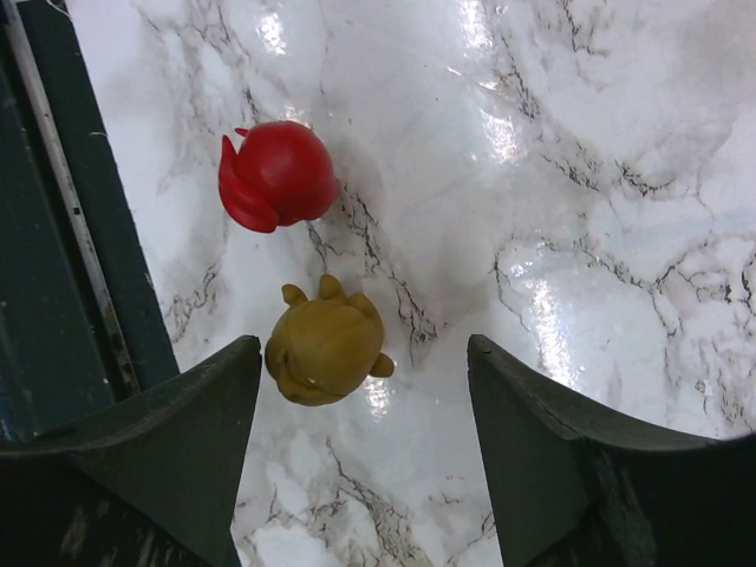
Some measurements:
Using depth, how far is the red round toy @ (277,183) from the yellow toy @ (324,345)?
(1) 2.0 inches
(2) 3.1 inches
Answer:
1
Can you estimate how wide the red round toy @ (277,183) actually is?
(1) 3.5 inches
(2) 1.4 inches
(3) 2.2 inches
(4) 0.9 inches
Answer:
2
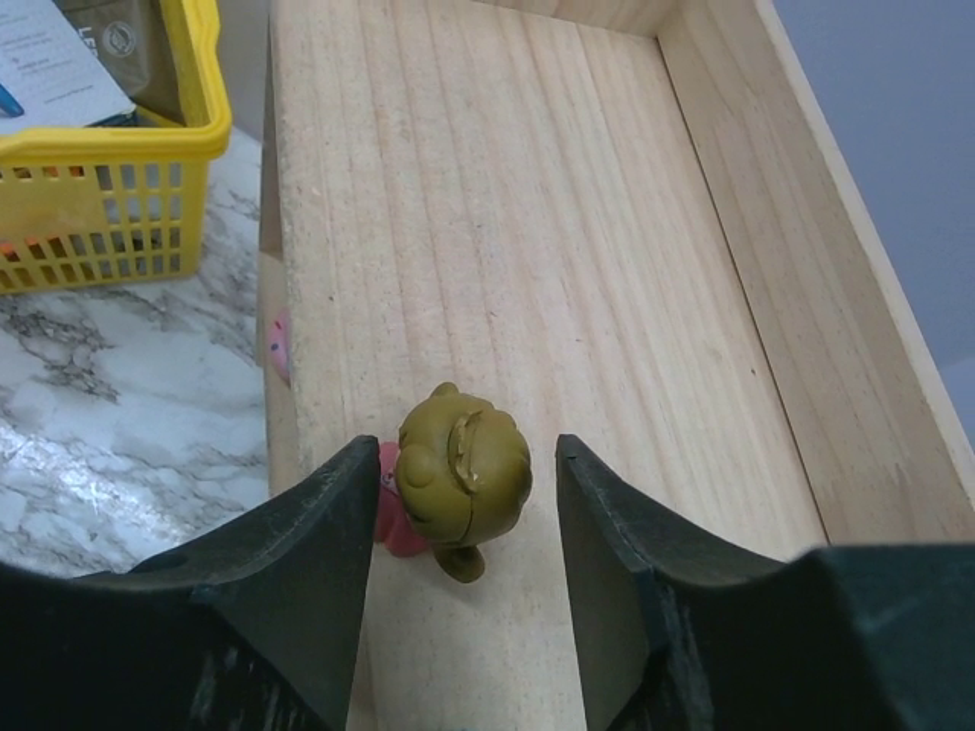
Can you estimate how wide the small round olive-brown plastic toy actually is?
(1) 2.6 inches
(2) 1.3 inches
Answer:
2
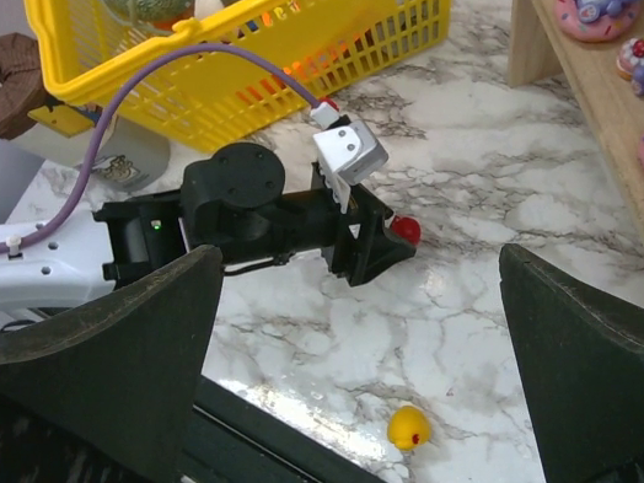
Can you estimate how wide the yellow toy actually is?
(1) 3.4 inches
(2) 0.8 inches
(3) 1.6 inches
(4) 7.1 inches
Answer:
3
